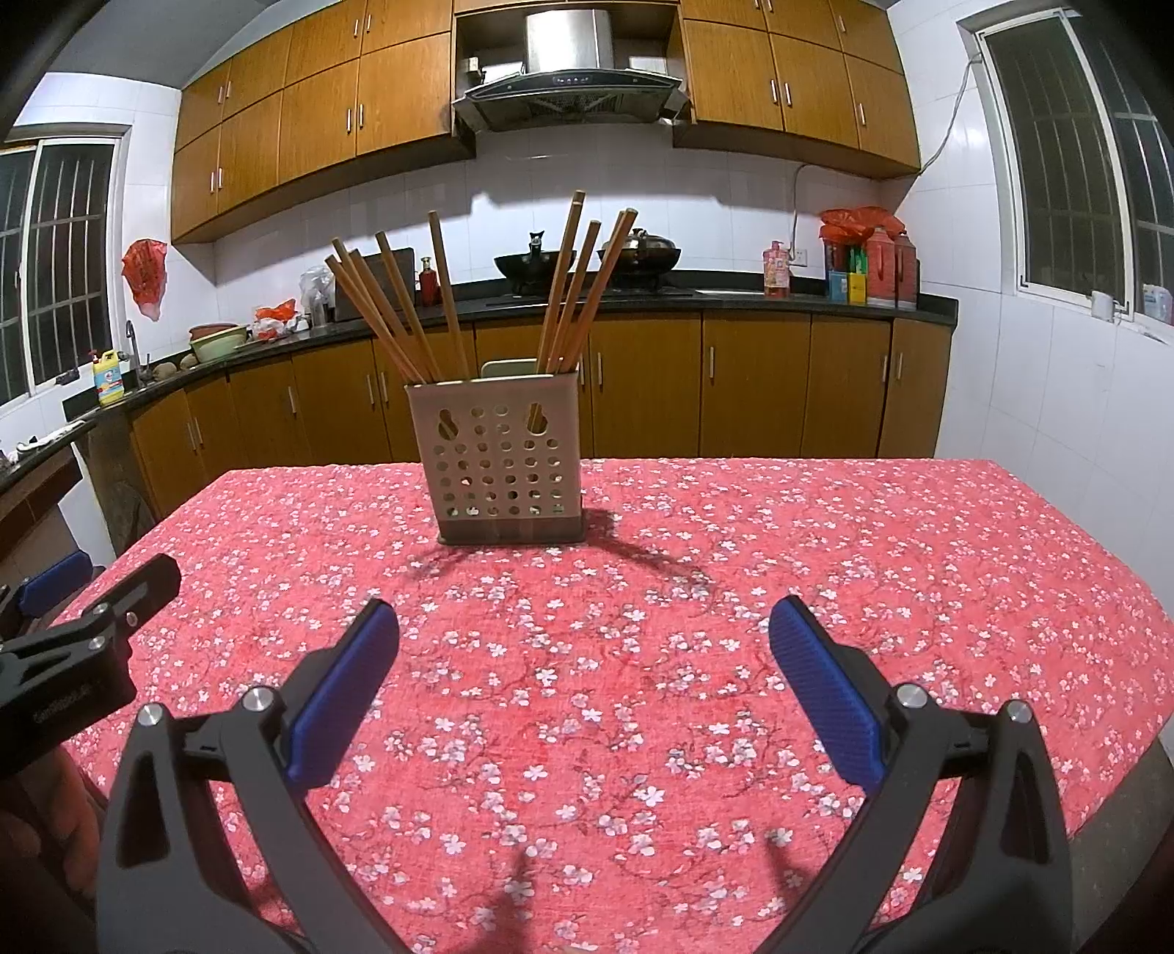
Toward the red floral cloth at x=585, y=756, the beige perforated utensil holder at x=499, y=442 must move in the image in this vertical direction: down.
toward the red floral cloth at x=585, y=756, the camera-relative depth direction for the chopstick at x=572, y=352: closer
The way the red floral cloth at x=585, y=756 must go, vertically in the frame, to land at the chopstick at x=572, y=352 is up.
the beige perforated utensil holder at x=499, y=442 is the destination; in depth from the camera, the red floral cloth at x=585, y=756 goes farther
